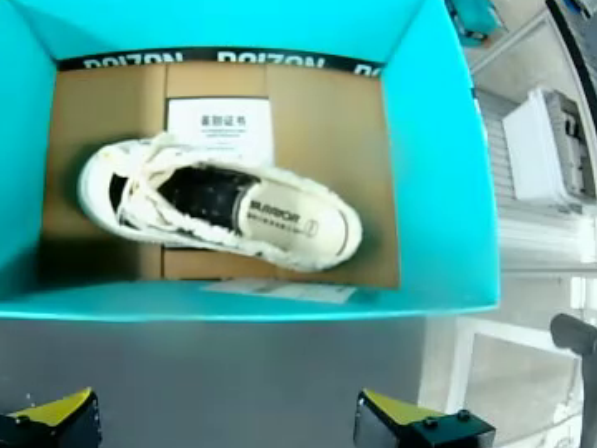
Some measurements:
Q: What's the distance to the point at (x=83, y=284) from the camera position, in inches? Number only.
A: 11.2
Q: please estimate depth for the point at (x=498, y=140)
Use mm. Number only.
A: 1228
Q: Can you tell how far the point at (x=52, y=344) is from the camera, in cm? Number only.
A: 28.9
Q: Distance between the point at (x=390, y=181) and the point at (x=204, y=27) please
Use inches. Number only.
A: 9.9
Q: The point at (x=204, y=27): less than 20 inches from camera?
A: yes
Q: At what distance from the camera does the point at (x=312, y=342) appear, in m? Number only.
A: 0.347
